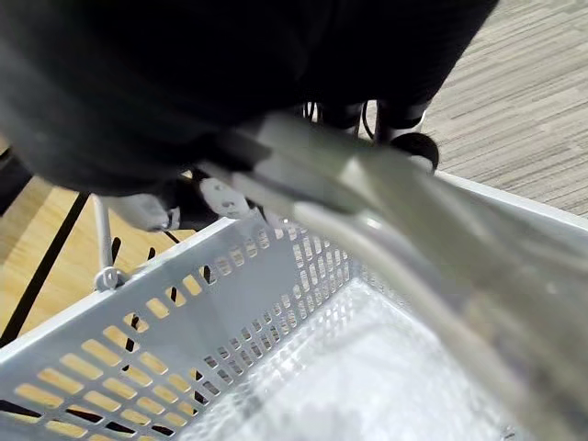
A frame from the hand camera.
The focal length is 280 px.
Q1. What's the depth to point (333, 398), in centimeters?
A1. 27.3 centimeters

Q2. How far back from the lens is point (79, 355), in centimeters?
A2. 17.1 centimeters

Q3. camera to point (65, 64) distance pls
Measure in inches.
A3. 1.8 inches

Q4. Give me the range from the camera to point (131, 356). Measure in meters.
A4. 0.200 meters

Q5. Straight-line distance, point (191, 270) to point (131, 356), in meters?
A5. 0.076 meters

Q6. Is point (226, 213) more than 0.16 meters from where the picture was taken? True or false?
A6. false

